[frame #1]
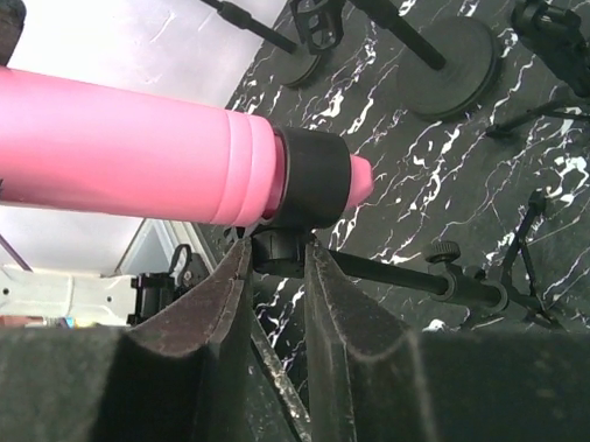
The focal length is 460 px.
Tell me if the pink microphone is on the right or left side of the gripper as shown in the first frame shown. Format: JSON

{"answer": "left"}

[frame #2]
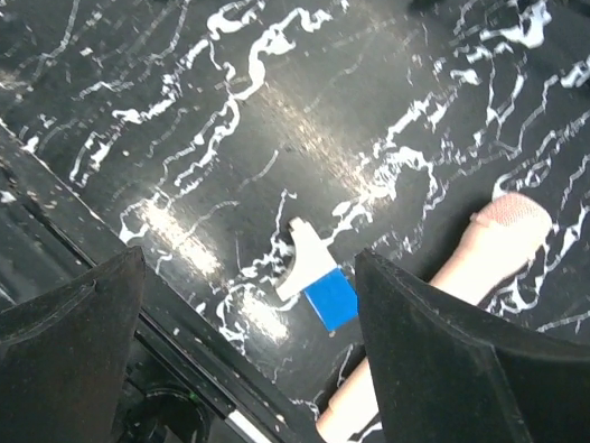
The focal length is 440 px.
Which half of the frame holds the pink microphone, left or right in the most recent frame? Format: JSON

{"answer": "right"}

